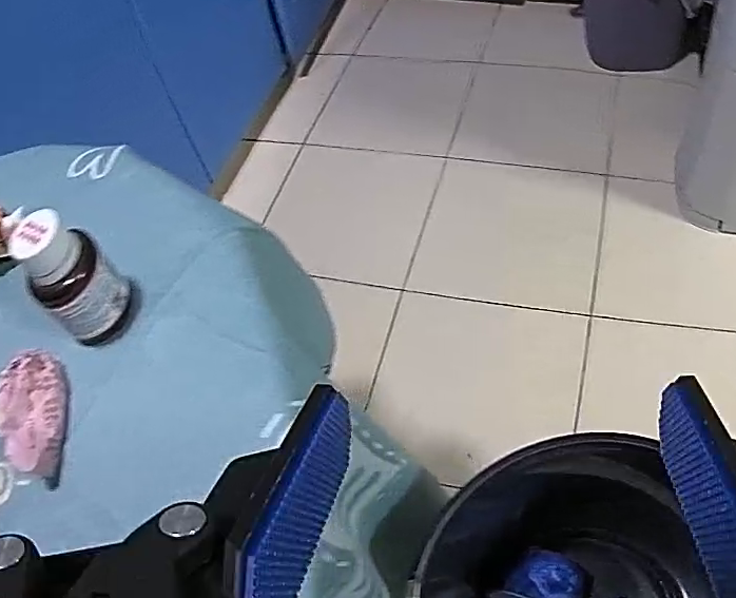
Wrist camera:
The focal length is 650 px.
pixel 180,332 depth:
318 mm
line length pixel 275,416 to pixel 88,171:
244 mm
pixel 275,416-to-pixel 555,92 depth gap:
946 mm
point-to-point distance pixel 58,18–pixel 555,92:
945 mm
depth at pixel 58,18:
741 mm
